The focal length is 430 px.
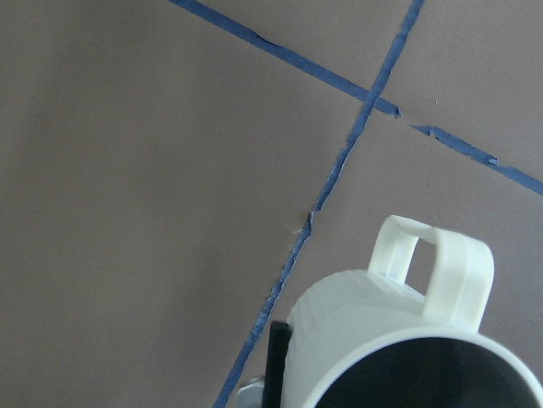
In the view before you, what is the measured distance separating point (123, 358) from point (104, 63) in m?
0.243

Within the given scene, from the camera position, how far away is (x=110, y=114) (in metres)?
0.341

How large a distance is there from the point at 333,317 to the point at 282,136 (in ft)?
0.673

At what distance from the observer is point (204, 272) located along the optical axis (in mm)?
362

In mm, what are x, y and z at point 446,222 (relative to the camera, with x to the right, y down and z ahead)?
(153, 16, 373)

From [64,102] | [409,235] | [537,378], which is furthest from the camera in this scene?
[537,378]

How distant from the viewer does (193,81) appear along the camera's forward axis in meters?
0.343

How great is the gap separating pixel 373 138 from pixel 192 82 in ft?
0.510

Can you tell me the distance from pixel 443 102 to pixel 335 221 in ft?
0.445

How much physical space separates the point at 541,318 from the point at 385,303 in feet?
0.965

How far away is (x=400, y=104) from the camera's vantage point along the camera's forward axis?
358 millimetres

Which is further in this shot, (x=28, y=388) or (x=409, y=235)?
(x=28, y=388)

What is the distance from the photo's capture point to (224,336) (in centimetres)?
37.0

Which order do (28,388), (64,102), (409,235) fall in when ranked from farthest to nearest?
1. (28,388)
2. (64,102)
3. (409,235)

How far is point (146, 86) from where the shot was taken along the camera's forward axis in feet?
1.117

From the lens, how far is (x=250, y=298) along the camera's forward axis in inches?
14.48

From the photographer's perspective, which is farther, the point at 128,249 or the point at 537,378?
the point at 537,378

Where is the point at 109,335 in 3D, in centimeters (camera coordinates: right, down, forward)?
(-13.7, 11.1, 36.2)

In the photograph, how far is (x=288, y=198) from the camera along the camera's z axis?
36.0cm

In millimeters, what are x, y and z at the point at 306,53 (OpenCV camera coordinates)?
(28, -122, 347)

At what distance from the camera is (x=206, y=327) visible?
368mm

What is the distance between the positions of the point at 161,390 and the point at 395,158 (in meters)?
0.283
